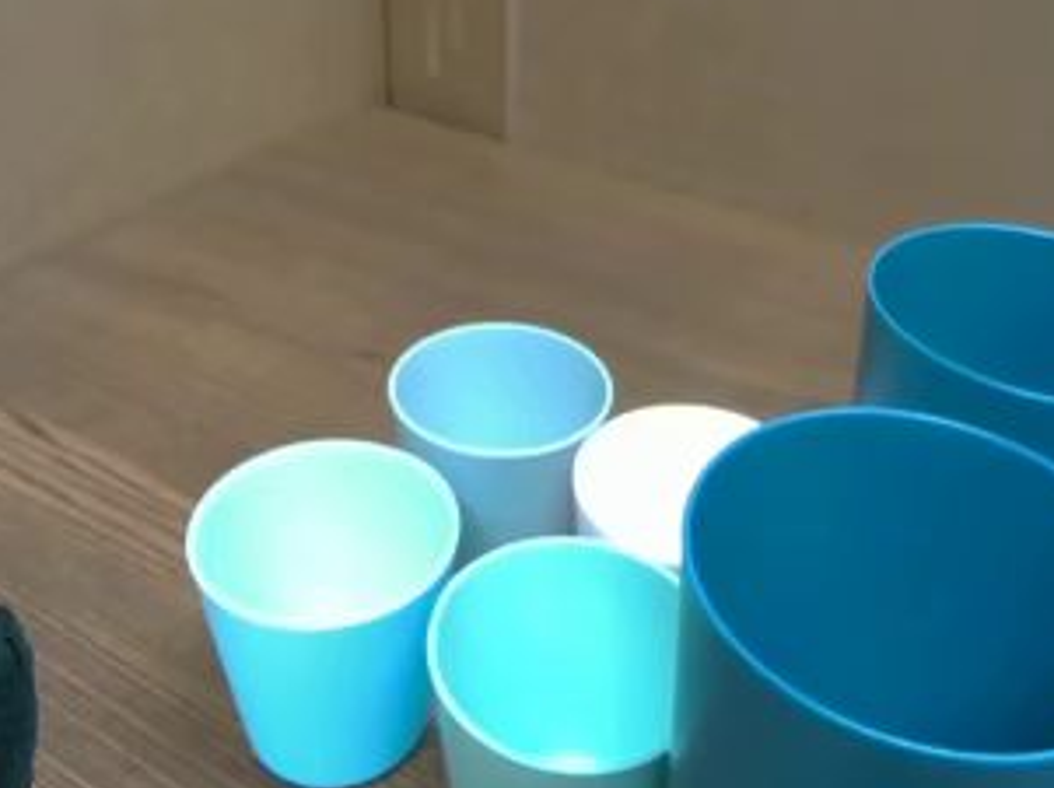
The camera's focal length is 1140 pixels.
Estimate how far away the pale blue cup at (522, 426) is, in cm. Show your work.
True span ≈ 7.1 cm
Endpoints: (420, 456), (612, 400)
Span in pixels = √((612 - 420)² + (456 - 400)²) = 200 px
Depth = focal length × true span / span in pixels = 1140 × 7.1 / 200 = 40.5 cm
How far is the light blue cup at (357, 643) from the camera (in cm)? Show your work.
True span ≈ 10.1 cm
Endpoints: (293, 445), (396, 765)
Span in pixels = √((396 - 293)² + (765 - 445)²) = 336 px
Depth = focal length × true span / span in pixels = 1140 × 10.1 / 336 = 34.3 cm
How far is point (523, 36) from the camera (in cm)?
75.0
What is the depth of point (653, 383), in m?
0.55
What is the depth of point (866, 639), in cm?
27.2
